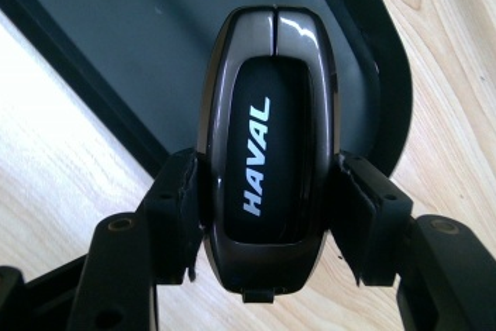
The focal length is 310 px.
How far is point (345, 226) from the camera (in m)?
0.08
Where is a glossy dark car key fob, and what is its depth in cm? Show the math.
Position in the image: (267, 150)
Opposite edges: (198, 144), (331, 162)
Apparent size = sqrt((331 - 198)^2 + (162 - 144)^2) = 134 px
Physical size ≈ 3.5 cm
Distance = focal length * physical size / apparent size = 310 * 3.5 / 134 = 8.1 cm
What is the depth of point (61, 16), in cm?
16.5
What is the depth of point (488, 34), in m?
0.21
